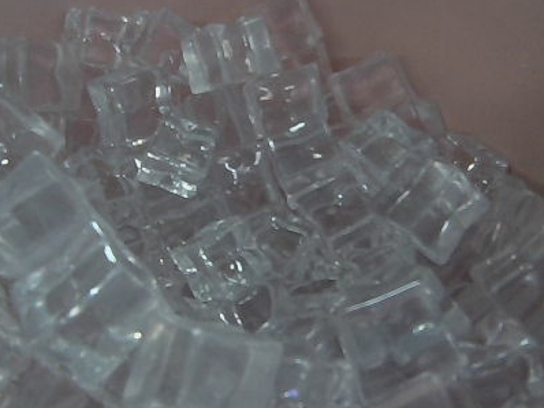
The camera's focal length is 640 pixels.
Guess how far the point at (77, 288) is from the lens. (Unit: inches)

Roughly 5.5 in

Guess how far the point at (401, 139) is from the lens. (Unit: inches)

Roughly 7.8 in

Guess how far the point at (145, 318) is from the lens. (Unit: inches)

Roughly 5.4 in

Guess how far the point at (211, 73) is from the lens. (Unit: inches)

Roughly 8.3 in

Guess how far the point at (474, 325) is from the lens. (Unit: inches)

Roughly 6.5 in

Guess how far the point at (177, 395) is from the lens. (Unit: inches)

Roughly 5.2 in

